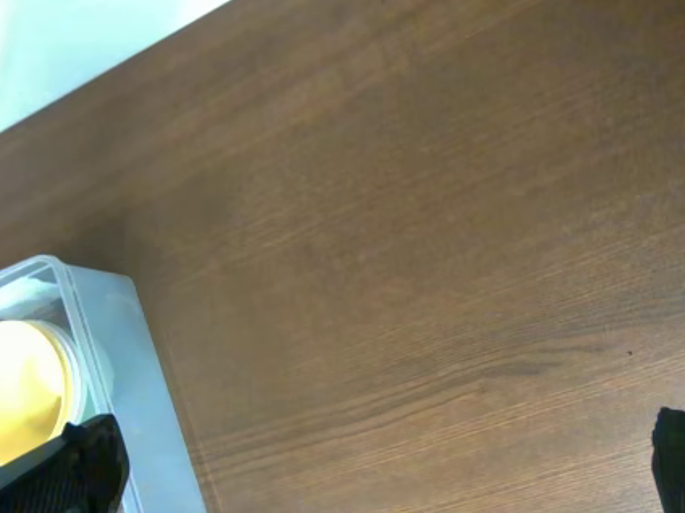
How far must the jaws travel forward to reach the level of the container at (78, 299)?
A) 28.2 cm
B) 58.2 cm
A
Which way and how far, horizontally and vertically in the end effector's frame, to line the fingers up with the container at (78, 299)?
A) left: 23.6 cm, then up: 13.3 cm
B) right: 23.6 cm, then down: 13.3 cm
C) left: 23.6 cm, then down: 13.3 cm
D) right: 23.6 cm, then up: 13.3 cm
C
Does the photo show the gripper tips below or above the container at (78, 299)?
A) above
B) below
B
